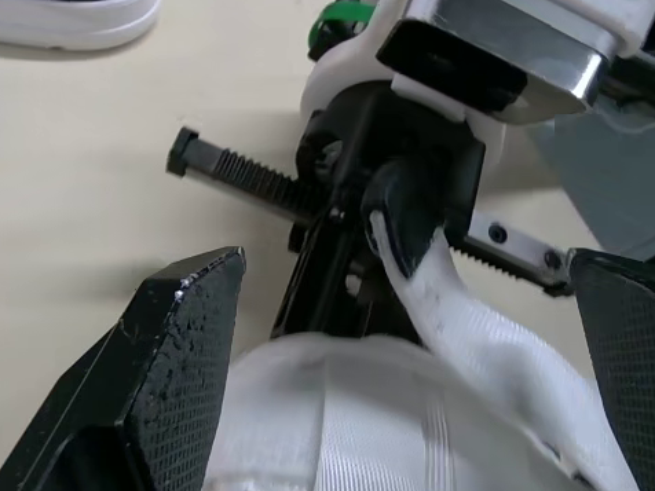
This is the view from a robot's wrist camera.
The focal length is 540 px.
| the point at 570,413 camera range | 10.5 cm |
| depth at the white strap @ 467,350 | 11.3 cm |
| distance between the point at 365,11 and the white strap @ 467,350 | 11.1 cm |
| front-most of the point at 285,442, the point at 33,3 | the point at 285,442 |
